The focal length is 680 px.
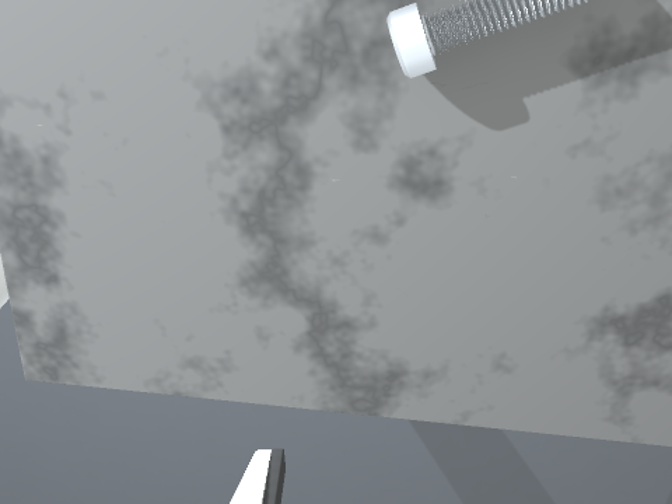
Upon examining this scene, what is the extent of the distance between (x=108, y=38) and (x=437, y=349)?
0.828 feet

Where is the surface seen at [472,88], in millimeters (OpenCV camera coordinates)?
(68, -81, 337)

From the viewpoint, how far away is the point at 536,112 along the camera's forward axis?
0.340 m

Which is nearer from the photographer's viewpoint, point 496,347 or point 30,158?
point 30,158

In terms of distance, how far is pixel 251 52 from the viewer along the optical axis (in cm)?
33.8

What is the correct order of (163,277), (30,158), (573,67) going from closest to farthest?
1. (573,67)
2. (30,158)
3. (163,277)

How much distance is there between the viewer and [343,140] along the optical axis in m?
0.356

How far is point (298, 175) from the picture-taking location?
1.209 ft

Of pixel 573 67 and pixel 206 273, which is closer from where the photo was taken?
pixel 573 67

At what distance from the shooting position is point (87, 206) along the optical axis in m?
0.389

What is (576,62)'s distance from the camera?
0.326 metres

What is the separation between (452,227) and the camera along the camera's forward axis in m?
0.376

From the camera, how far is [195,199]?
381 millimetres

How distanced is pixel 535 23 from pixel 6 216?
0.305m

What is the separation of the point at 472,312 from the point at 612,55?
0.534ft

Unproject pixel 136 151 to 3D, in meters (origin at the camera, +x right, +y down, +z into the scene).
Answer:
(-0.106, -0.053, 0.370)

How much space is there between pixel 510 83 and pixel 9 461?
1.790 meters
